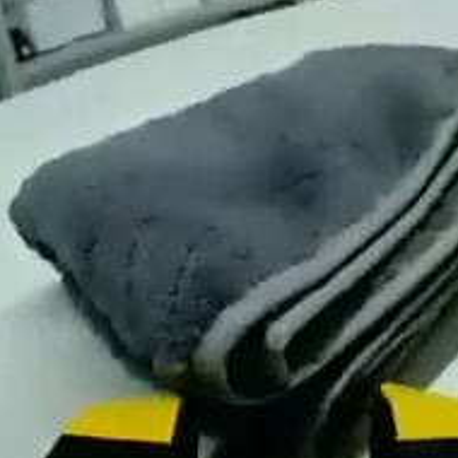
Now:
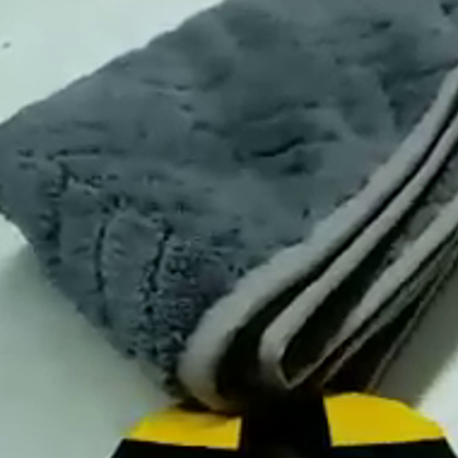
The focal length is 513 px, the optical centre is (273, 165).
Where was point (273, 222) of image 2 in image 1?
moved
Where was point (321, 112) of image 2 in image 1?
moved
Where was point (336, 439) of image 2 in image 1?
on the gripper
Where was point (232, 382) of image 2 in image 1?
on the gripper
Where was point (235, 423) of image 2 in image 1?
on the gripper
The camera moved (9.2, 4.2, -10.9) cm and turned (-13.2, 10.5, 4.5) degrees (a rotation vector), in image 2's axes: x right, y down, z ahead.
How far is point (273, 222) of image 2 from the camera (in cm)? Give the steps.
Match in image 1: it moved, so can't triangulate
Estimated depth ~ 11.4 cm
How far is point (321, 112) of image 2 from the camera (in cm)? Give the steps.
Match in image 1: it moved, so can't triangulate
Estimated depth ~ 14.7 cm
